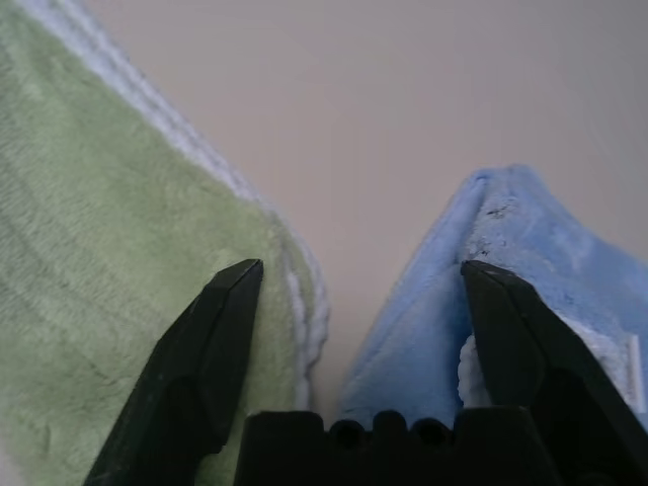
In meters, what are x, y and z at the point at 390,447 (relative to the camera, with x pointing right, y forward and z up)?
(0.012, 0.064, -0.033)

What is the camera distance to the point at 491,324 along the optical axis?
0.355 ft

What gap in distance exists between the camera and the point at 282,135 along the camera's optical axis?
19.5 cm

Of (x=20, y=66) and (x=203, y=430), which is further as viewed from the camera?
(x=20, y=66)

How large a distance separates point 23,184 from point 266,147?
9.9 centimetres

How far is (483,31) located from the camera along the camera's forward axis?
31.9 centimetres

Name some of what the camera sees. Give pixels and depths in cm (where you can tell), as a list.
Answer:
- green towel (112,273): 14.0 cm
- blue towel (430,322)

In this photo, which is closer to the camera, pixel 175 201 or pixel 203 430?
pixel 203 430

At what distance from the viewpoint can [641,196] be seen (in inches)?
12.38

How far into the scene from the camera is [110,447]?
6.5 cm

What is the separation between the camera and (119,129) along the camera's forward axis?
0.510 feet

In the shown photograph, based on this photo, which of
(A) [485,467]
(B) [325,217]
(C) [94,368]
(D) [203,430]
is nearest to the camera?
(A) [485,467]

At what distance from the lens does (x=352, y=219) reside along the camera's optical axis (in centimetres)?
19.1

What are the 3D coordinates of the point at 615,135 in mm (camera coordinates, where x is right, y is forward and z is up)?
(257, 338, 96)

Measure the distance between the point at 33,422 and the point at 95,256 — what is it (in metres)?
0.055

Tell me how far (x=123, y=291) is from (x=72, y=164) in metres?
0.056

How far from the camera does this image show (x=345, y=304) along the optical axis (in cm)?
17.1

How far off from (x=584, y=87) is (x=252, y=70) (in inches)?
12.48
